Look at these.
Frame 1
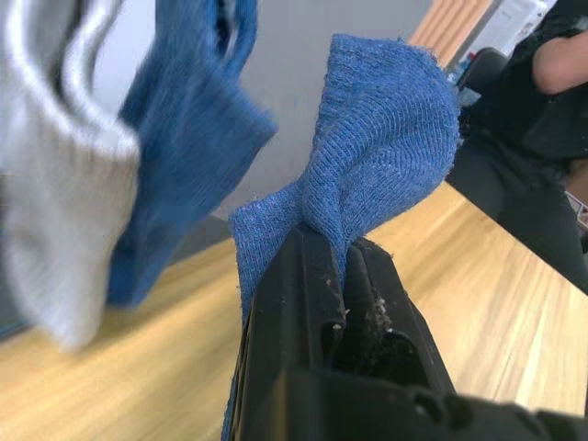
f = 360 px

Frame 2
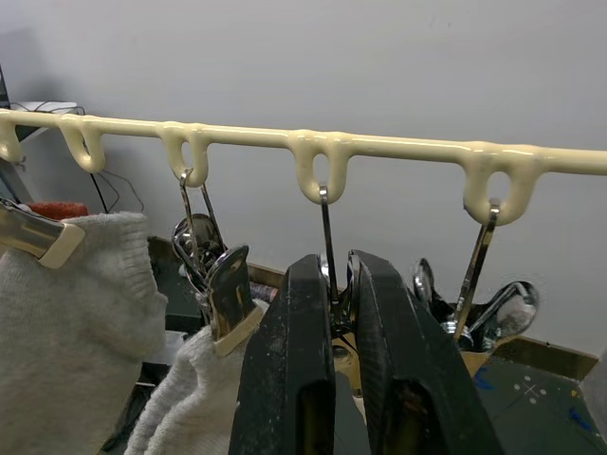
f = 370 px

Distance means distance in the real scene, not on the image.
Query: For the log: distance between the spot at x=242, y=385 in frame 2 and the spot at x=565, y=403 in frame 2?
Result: Best guess: 1076 millimetres.
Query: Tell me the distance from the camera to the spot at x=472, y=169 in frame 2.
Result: I'd say 106 millimetres.
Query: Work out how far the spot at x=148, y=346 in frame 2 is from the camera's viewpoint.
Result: 200 millimetres from the camera.
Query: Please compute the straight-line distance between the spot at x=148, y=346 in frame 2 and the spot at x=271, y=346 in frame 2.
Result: It comes to 160 millimetres.
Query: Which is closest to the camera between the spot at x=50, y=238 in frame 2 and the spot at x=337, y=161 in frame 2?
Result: The spot at x=337, y=161 in frame 2 sits closer.
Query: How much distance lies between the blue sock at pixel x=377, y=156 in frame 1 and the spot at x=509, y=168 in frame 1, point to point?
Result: My estimate is 1028 millimetres.
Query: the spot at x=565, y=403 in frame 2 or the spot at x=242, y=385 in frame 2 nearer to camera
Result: The spot at x=242, y=385 in frame 2 sits closer.
